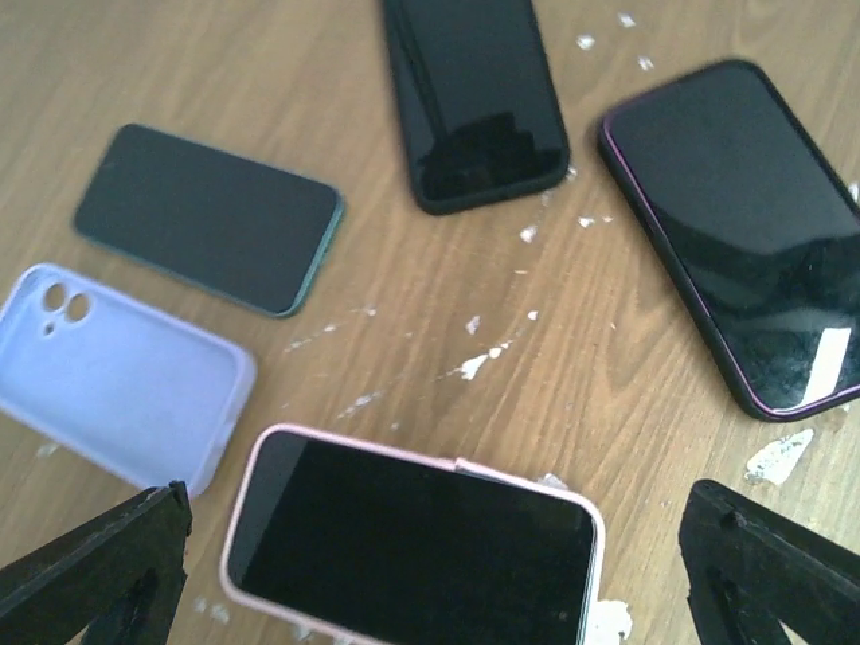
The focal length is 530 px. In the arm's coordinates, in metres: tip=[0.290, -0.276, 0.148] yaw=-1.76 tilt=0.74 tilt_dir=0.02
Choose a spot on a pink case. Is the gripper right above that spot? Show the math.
Pink case: at (464, 466)
Where the gripper would land: (488, 495)
Gap right in the picture ≈ -0.009 m
Gap up in the picture ≈ 0.011 m
Picture right, in the arm's axes = (cos(yaw), sin(yaw)) = (cos(-1.76), sin(-1.76)) = (-0.188, -0.982)
Picture up, in the arm's axes = (-sin(yaw), cos(yaw)) = (0.982, -0.188)
Move = gap right · picture right + gap up · picture up = -0.009 · (-0.188, -0.982) + 0.011 · (0.982, -0.188) = (0.012, 0.007) m
Goal = tip + move = (0.290, -0.276) + (0.012, 0.007) = (0.302, -0.269) m
Distance to move = √(0.012² + 0.007²) = 0.014 m
Lined up (within 0.02 m)? 0.014 < 0.02, so yes
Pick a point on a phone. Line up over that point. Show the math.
Phone: at (363, 543)
Where the gripper would land: (488, 495)
Gap right in the picture ≈ -0.053 m
Gap up in the picture ≈ -0.018 m
Picture right, in the arm's axes = (cos(yaw), sin(yaw)) = (cos(-1.76), sin(-1.76)) = (-0.188, -0.982)
Picture up, in the arm's axes = (-sin(yaw), cos(yaw)) = (0.982, -0.188)
Move = gap right · picture right + gap up · picture up = -0.053 · (-0.188, -0.982) + (-0.018) · (0.982, -0.188) = (-0.008, 0.055) m
Goal = tip + move = (0.290, -0.276) + (-0.008, 0.055) = (0.282, -0.221) m
Distance to move = √((-0.008)² + 0.055²) = 0.056 m
Lined up before moving (within 0.02 m)? 0.056 ≥ 0.02, so no
